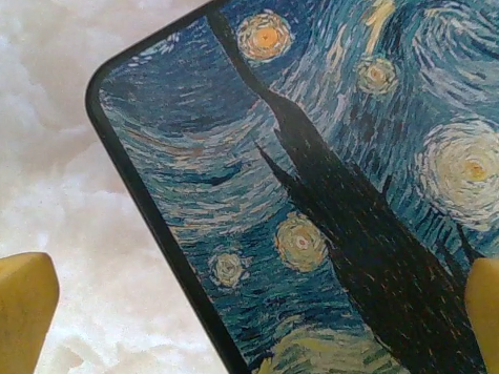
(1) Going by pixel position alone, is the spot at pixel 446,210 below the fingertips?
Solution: No.
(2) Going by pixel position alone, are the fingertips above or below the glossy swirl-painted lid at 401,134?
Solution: In the image, the fingertips are below the glossy swirl-painted lid at 401,134.
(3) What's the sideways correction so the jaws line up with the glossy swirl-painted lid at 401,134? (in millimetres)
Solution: 42 mm to the right, approximately.
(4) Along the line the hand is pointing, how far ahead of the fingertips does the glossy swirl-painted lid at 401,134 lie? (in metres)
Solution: Still 0.040 m.
